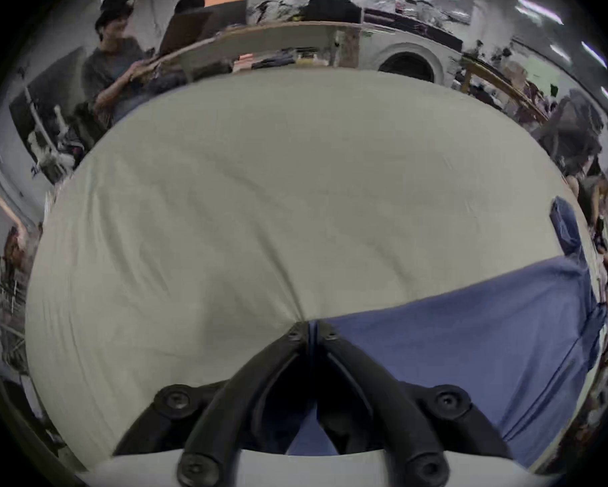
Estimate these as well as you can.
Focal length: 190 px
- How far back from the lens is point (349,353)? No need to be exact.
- Around 0.07 metres
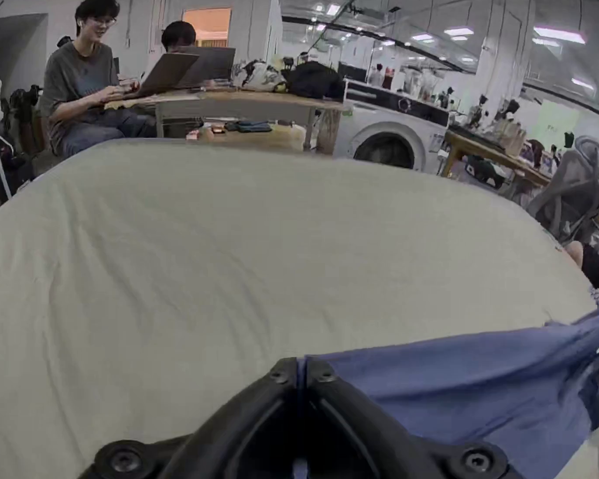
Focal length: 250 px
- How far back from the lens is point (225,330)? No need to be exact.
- Around 0.26 metres
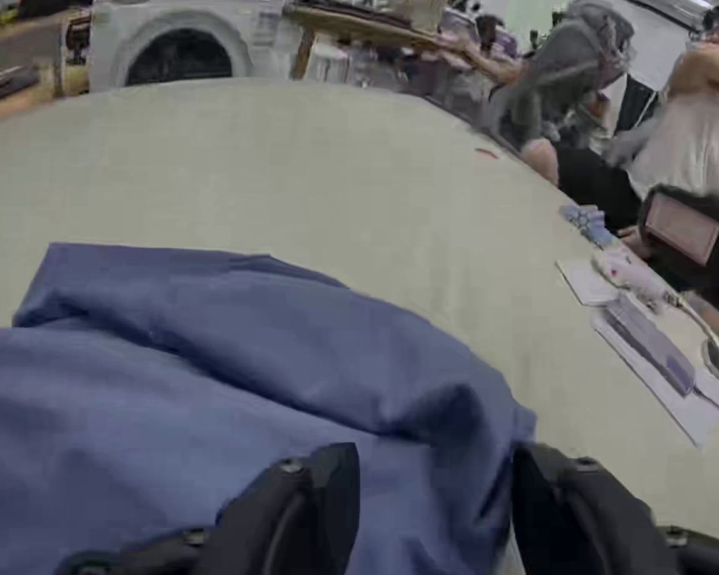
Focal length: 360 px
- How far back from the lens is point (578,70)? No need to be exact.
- Around 0.92 metres
